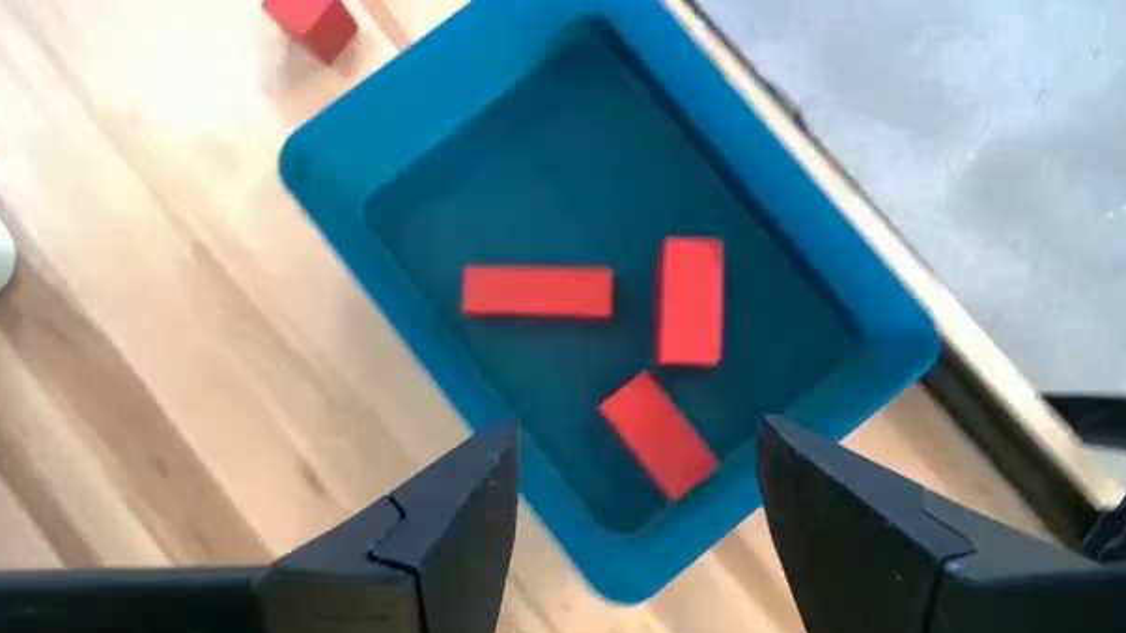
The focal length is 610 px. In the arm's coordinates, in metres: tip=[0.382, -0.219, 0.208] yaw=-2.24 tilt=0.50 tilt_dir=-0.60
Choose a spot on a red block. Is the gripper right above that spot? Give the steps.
Red block: at (660, 436)
Spot straight below the gripper: (621, 430)
Offset right in the picture ≈ 0.020 m
Offset up in the picture ≈ -0.002 m
Picture right, in the arm's axes = (cos(yaw), sin(yaw)) = (cos(-2.24), sin(-2.24)) = (-0.620, -0.784)
Picture up, in the arm's axes = (-sin(yaw), cos(yaw)) = (0.784, -0.620)
Move = offset right × picture right + offset up × picture up = 0.020 × (-0.620, -0.784) + (-0.002) × (0.784, -0.620) = (-0.014, -0.014) m
Goal = tip + move = (0.382, -0.219) + (-0.014, -0.014) = (0.368, -0.233) m
Distance to move = √((-0.014)² + (-0.014)²) = 0.01980 m
Lined up (within 0.02 m)? 0.01980 < 0.02, so yes
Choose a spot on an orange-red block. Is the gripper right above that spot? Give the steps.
Orange-red block: at (506, 290)
Spot straight below the gripper: (621, 430)
Offset right in the picture ≈ -0.058 m
Offset up in the picture ≈ 0.070 m
Picture right, in the arm's axes = (cos(yaw), sin(yaw)) = (cos(-2.24), sin(-2.24)) = (-0.620, -0.784)
Picture up, in the arm's axes = (-sin(yaw), cos(yaw)) = (0.784, -0.620)
Move = offset right × picture right + offset up × picture up = -0.058 × (-0.620, -0.784) + 0.070 × (0.784, -0.620) = (0.091, 0.002) m
Goal = tip + move = (0.382, -0.219) + (0.091, 0.002) = (0.473, -0.217) m
Distance to move = √(0.091² + 0.002²) = 0.091 m
Lined up (within 0.02 m)? 0.091 ≥ 0.02, so no
